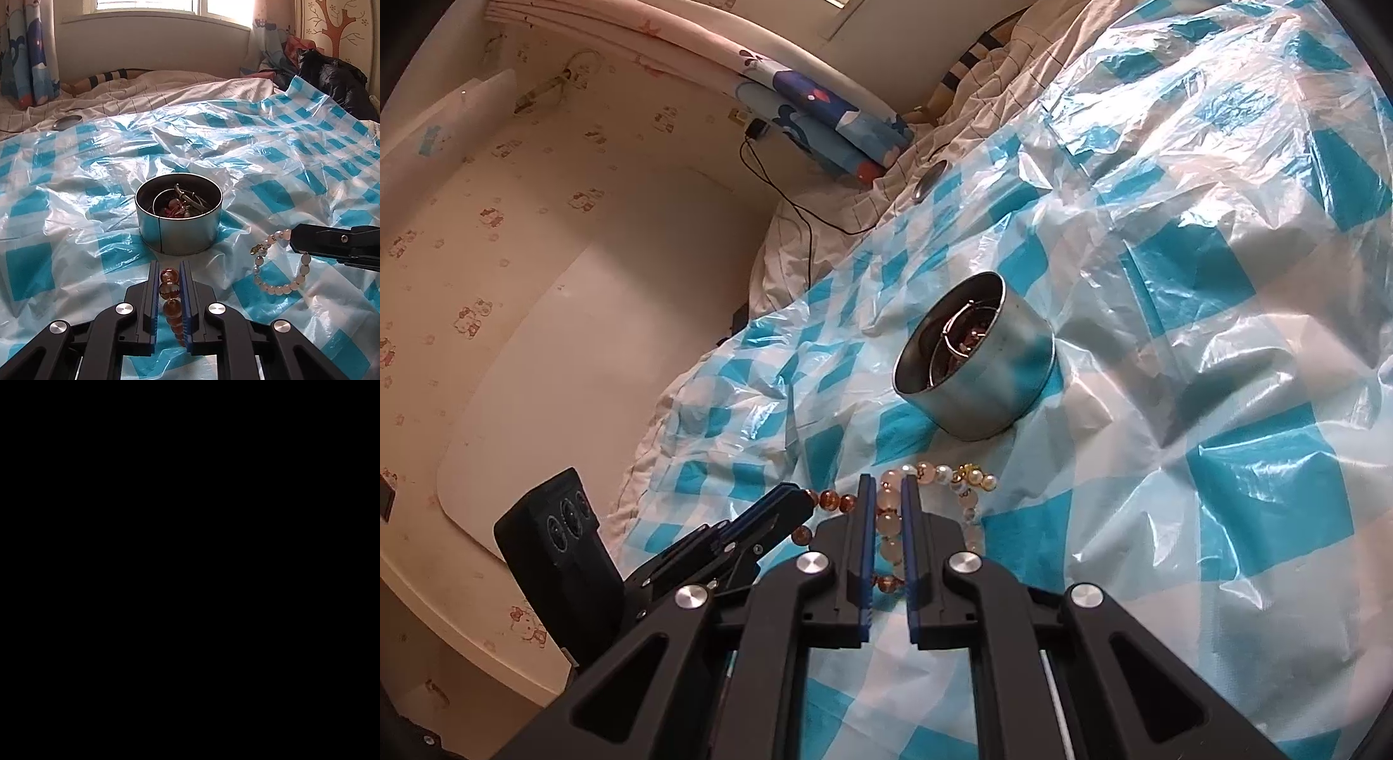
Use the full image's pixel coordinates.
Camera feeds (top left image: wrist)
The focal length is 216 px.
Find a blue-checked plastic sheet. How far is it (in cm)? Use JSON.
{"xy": [29, 265], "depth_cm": 19.1}
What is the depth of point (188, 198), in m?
0.241
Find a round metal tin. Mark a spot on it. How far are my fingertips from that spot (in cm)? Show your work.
Where the fingertips would meet: at (165, 269), depth ≈ 13.1 cm
Round metal tin: at (178, 226), depth ≈ 20.9 cm
Forward = object depth − fingertip depth = 20.9 − 13.1 = 7.8 cm
Right of the fingertips ≈ 1.3 cm
Down from the fingertips ≈ -2.2 cm
Distance = √(forward² + right² + down²) = √(7.8² + 1.3² + (-2.2)²) = 8.2 cm
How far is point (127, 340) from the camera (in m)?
0.065
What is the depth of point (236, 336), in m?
0.062
